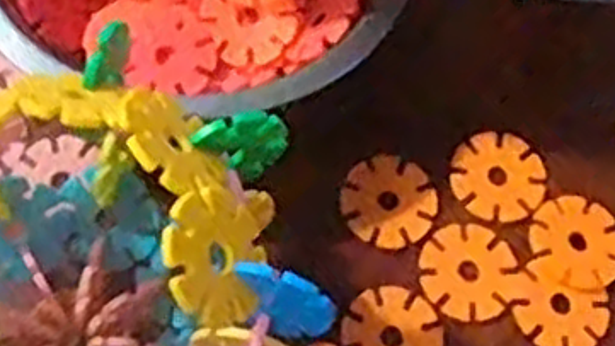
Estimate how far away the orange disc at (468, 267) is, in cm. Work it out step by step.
Edges: (417, 266), (518, 266)
Real size ≈ 3.3 cm
Size in pixels = 518 − 417 = 101 px
Focal length ≈ 1070 px
Depth = focal length × real size ÷ size in pixels = 1070 × 3.3 ÷ 101 = 35.0 cm
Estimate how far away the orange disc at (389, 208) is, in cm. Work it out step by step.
Edges: (339, 202), (439, 202)
Real size ≈ 3.3 cm
Size in pixels = 439 − 339 = 100 px
Depth = focal length × real size ÷ size in pixels = 1070 × 3.3 ÷ 100 = 35.3 cm
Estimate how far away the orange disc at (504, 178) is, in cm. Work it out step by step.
Edges: (449, 177), (547, 177)
Real size ≈ 3.3 cm
Size in pixels = 547 − 449 = 98 px
Depth = focal length × real size ÷ size in pixels = 1070 × 3.3 ÷ 98 = 36.0 cm
